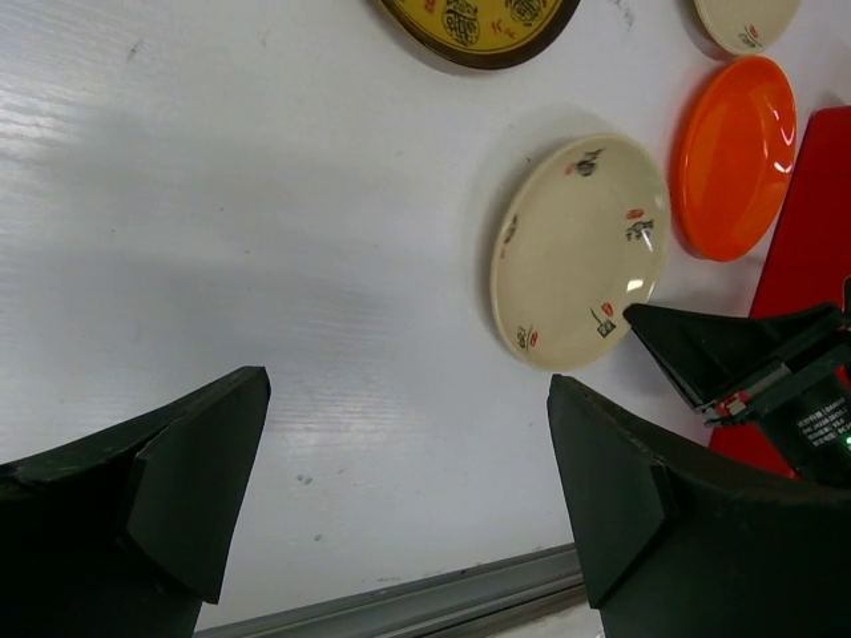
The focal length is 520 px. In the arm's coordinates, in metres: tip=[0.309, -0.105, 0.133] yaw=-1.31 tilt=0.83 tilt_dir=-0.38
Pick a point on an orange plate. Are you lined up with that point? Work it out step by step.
Orange plate: at (737, 146)
Where the gripper would land, going straight down: (275, 305)
Error right in the image ≈ 0.365 m
Error up in the image ≈ 0.088 m
Image right, in the arm's axes = (cos(yaw), sin(yaw)) = (cos(-1.31), sin(-1.31)) = (0.258, -0.966)
Image up, in the arm's axes = (-sin(yaw), cos(yaw)) = (0.966, 0.258)
Move = error right · image right + error up · image up = 0.365 · (0.258, -0.966) + 0.088 · (0.966, 0.258) = (0.179, -0.330) m
New position = tip + move = (0.309, -0.105) + (0.179, -0.330) = (0.488, -0.435) m
Distance to move = √(0.179² + (-0.330)²) = 0.375 m
Lined up (within 0.02 m)? 0.375 ≥ 0.02, so no
